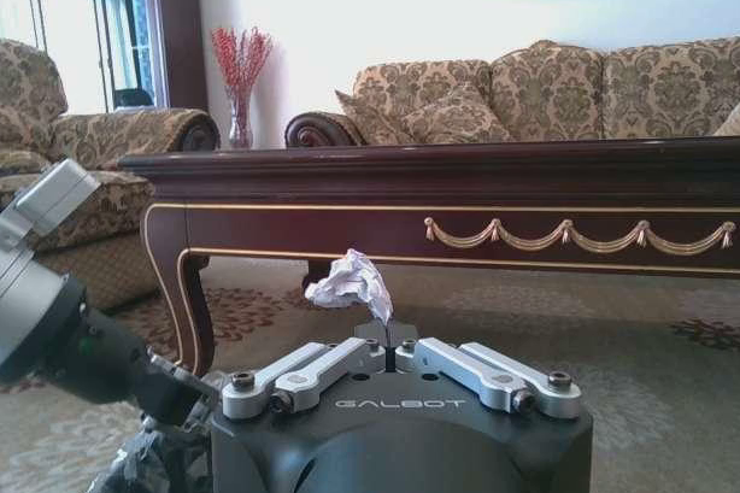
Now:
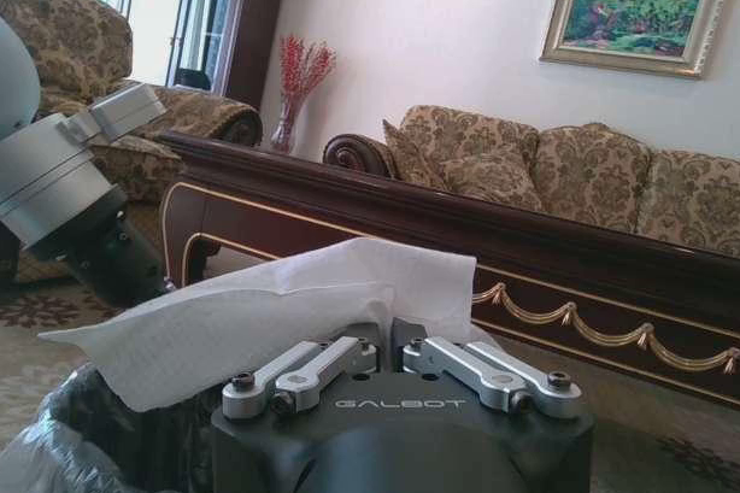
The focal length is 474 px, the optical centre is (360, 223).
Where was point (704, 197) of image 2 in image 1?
[660, 87]
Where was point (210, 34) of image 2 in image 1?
[136, 47]
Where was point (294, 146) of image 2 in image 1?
[253, 139]
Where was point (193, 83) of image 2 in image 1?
[134, 102]
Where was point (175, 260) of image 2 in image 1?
[170, 282]
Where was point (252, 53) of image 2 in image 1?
[185, 56]
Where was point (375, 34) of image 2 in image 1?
[303, 6]
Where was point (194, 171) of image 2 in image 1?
[164, 189]
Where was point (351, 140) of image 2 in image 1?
[308, 118]
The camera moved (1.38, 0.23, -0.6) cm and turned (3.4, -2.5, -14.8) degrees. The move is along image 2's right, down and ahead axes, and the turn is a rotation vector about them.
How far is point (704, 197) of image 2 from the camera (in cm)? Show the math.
Same point in image 1: (660, 87)
Lens distortion: small
With the camera's turn undone = (660, 87) rotated by (-3.4, 2.5, 14.8) degrees = (708, 198)
Disparity in x = 708 - 704 = 4 px, too small to triangulate
Depth: about 211.9 cm
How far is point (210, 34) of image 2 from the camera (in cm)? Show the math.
Same point in image 1: (136, 47)
Lens distortion: small
With the camera's turn undone = (136, 47) rotated by (-3.4, 2.5, 14.8) degrees = (212, 34)
Disparity in x = 212 - 210 = 2 px, too small to triangulate
Depth: about 317.1 cm
